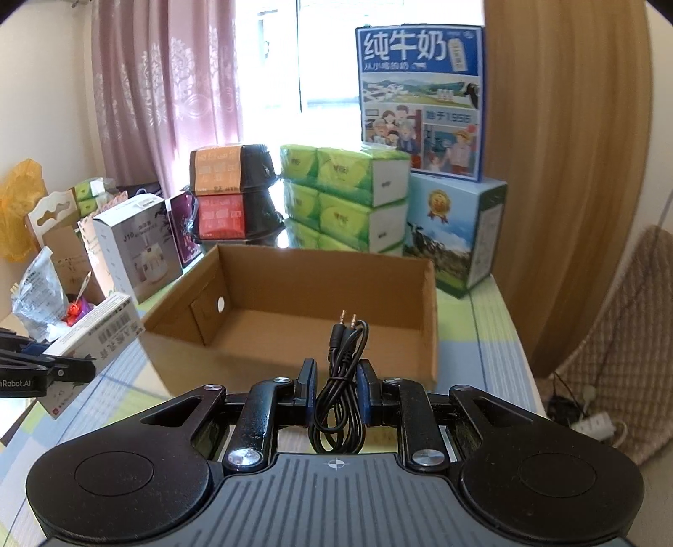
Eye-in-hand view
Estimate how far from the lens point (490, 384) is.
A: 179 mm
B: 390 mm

B: 390 mm

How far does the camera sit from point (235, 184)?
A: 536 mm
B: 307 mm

A: 536 mm

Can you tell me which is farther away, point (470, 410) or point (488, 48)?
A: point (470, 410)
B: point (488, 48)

B: point (488, 48)

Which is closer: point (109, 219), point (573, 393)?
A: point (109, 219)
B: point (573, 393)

A: point (109, 219)

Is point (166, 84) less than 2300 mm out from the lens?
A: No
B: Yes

B: Yes

